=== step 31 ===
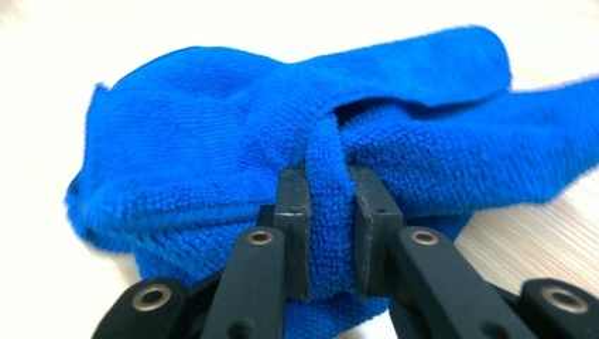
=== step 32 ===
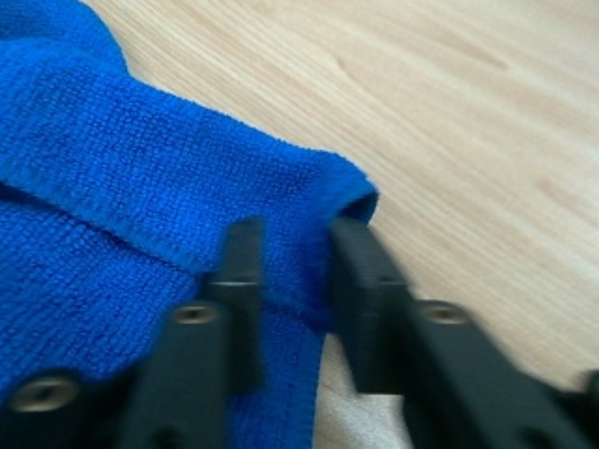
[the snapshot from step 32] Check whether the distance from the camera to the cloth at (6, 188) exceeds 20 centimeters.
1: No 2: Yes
1
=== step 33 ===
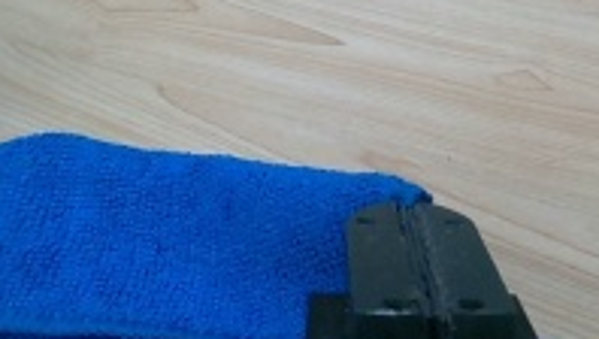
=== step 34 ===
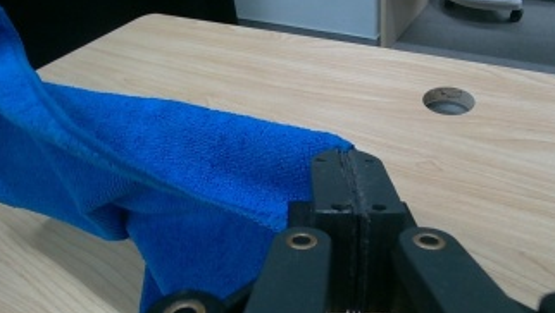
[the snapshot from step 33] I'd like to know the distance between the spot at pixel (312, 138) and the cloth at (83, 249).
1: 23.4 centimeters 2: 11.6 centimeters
2
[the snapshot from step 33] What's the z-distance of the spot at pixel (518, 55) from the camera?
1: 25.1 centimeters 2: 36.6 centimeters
1
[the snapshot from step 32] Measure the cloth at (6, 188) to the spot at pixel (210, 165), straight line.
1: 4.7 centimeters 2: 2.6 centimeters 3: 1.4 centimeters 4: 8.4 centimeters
1
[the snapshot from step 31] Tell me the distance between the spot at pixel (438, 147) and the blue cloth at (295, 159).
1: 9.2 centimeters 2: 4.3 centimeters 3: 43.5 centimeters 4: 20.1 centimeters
2
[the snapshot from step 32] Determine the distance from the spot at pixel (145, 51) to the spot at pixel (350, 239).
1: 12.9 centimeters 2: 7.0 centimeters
1
